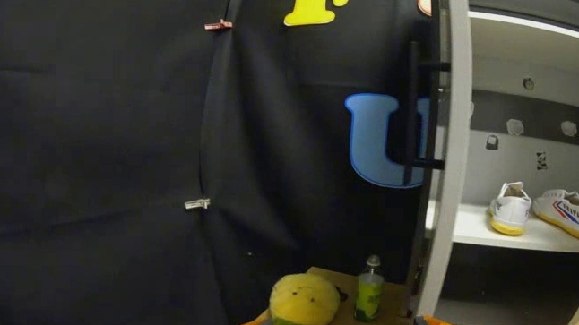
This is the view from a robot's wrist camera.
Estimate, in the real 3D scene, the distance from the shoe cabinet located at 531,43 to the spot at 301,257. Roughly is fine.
37 inches.
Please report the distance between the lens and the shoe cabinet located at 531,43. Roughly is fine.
15 inches.
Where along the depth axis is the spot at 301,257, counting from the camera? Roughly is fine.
35 inches.
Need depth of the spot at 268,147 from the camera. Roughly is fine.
36 inches.
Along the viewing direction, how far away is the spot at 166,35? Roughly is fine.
30 inches.
